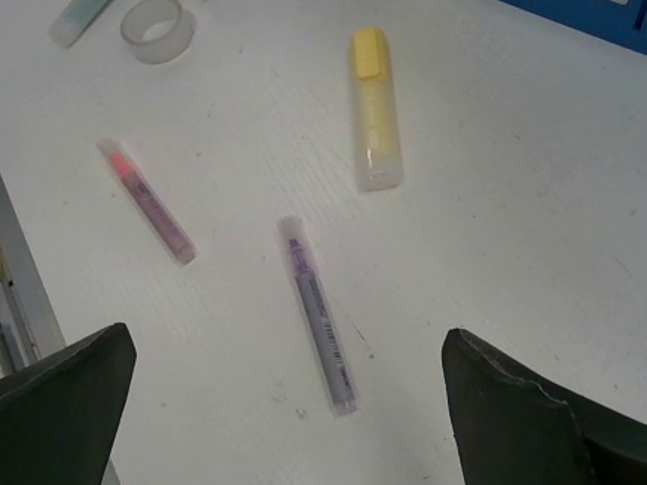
Seen from the camera, the purple pen at pixel column 322, row 316 lies at a depth of 32 cm.
As far as I can tell, the surface at column 643, row 46 is 35 cm from the camera.
The surface at column 360, row 402 has a depth from the camera of 30 cm.
The camera is separated from the surface at column 101, row 216 by 39 cm.
The real-world distance between the surface at column 360, row 402 and the purple pen at pixel column 322, row 316 is approximately 5 cm.
The difference in camera distance, the surface at column 548, row 342 minus the surface at column 55, row 445, is 19 cm.
Between the surface at column 314, row 214 and the surface at column 171, row 458, the one that comes first in depth is the surface at column 171, row 458.
